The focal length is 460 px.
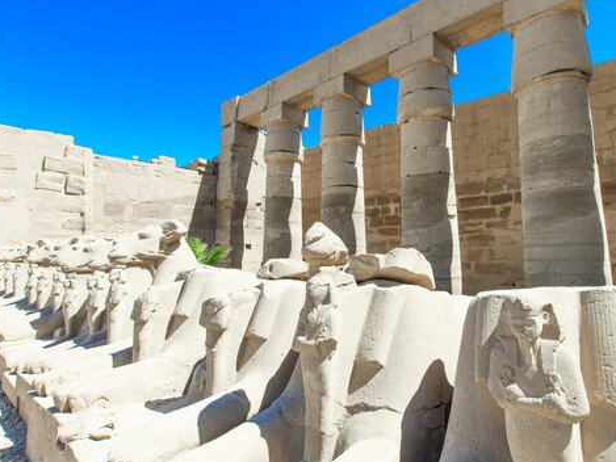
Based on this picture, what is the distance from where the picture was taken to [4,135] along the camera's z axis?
9.87 m

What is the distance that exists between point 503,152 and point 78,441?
8202 millimetres

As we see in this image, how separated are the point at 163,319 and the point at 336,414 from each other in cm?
218

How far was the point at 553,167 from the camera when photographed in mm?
5002

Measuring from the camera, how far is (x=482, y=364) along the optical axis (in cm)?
147

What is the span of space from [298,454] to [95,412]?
1315 mm

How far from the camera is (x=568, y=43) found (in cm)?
512

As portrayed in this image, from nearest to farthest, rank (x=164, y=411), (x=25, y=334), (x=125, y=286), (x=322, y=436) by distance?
(x=322, y=436)
(x=164, y=411)
(x=125, y=286)
(x=25, y=334)

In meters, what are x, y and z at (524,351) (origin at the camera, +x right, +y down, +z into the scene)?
(0.64, 0.35, 1.32)

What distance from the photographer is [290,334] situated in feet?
9.16

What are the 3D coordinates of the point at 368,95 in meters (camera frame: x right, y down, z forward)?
(1.15, -2.58, 8.50)

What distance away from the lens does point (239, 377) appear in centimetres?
277

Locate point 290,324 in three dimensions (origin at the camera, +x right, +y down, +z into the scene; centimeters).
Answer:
(-10, 57, 279)

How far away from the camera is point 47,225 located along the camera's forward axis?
1018 centimetres

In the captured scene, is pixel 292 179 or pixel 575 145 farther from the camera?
pixel 292 179

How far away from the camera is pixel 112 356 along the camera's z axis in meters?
3.91

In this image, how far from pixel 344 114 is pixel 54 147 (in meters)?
6.68

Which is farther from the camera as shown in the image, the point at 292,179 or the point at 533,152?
the point at 292,179

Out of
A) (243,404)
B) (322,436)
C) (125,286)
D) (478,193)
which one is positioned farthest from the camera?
(478,193)

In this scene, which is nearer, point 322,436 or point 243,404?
point 322,436

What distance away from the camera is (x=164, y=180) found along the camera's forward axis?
11.6 meters

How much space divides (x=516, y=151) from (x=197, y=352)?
7.14 m

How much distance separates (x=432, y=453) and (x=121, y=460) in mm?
1361
